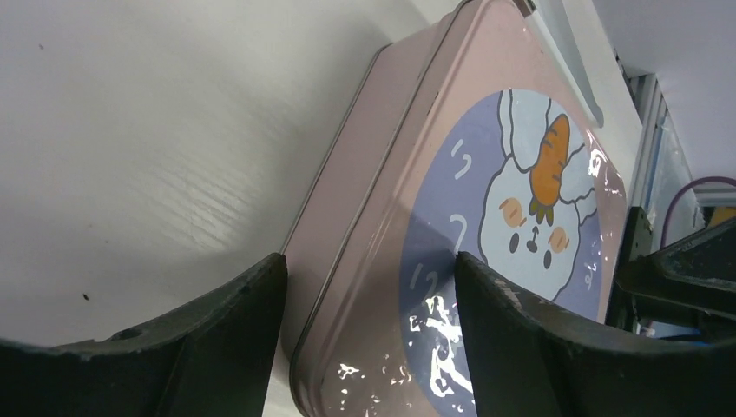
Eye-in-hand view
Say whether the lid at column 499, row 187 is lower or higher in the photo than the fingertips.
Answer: higher
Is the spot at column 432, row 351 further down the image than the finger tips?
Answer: yes
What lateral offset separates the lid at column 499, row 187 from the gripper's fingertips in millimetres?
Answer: right: 58
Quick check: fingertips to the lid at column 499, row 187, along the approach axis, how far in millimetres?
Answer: 32
